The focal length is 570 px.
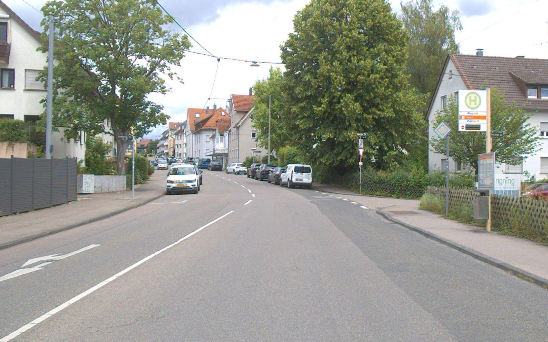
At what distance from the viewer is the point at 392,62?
42.2m

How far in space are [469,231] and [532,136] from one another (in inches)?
1450

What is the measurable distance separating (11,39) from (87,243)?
27.7m

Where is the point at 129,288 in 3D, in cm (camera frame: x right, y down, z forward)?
(-190, 148, 770)

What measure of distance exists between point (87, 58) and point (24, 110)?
6.84 metres

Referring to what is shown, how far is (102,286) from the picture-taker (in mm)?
7783

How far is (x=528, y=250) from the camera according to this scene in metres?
10.7

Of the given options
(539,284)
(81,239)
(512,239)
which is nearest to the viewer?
(539,284)

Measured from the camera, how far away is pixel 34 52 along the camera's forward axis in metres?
36.9

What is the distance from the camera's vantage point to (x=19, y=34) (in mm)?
36353

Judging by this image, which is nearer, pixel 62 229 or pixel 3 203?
pixel 62 229

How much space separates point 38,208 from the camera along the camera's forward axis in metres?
22.1

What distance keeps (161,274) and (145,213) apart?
13805mm

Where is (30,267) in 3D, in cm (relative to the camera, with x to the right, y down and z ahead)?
(-417, 158, 1011)

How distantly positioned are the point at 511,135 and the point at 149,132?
24579 millimetres

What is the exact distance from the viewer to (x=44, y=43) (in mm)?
33484

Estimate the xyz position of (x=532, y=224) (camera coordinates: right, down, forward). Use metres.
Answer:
(5.81, 1.16, 12.64)

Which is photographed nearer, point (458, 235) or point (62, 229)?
point (458, 235)

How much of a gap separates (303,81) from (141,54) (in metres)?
13.2

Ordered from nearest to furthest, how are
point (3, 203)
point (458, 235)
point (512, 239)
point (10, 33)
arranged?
point (512, 239) < point (458, 235) < point (3, 203) < point (10, 33)

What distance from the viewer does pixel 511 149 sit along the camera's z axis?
38.5 meters

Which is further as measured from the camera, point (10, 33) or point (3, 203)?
point (10, 33)

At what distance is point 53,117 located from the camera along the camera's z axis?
3694 cm
